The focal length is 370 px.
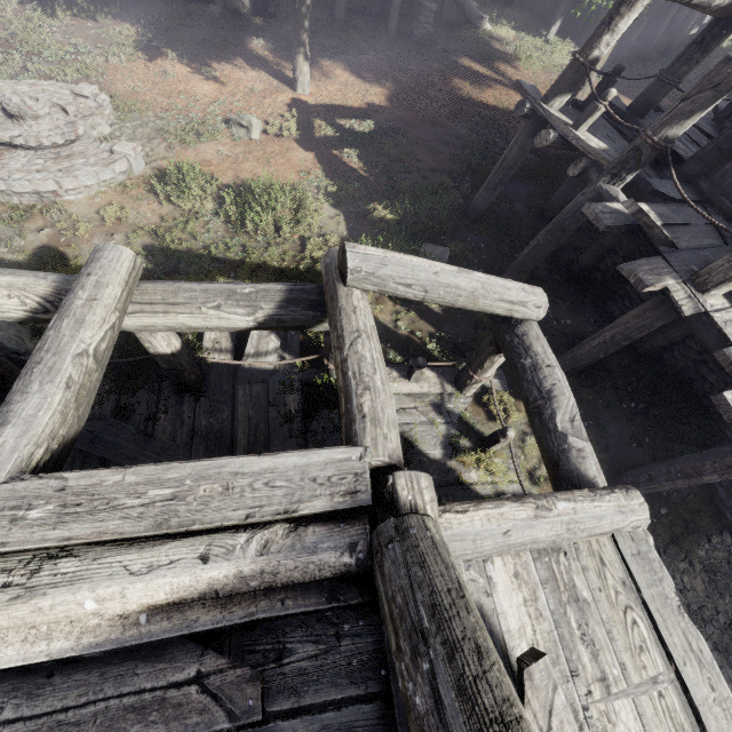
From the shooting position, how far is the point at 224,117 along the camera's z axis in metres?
10.2

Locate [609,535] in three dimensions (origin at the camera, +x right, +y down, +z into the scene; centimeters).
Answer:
(195, 136, 294)

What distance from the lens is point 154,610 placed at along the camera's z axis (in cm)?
184

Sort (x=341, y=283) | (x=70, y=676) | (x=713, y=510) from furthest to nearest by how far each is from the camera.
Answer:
1. (x=713, y=510)
2. (x=341, y=283)
3. (x=70, y=676)

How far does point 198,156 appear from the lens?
9148mm

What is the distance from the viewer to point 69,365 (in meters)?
2.53

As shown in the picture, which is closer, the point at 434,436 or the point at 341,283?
the point at 341,283

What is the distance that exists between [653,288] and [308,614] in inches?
231

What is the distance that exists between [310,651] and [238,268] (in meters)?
7.00

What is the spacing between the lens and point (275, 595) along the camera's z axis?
2006 mm

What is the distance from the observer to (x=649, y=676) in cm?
243

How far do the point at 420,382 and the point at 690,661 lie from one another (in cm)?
443

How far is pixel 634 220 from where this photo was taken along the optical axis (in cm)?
559

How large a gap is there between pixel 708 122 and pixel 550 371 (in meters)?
9.91

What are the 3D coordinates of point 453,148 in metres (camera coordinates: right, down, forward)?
(2.73, -6.81, 11.44)

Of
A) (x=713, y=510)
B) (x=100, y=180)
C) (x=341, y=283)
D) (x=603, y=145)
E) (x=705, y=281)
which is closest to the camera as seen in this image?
(x=341, y=283)

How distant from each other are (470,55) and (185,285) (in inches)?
721

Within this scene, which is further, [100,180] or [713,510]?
[100,180]

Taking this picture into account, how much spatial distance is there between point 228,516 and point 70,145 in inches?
397

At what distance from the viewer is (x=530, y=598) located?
2.42m

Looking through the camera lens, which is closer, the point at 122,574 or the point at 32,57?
the point at 122,574

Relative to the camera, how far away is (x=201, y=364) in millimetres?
5820

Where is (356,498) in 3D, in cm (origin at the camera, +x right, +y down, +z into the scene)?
(-6, 81, 226)
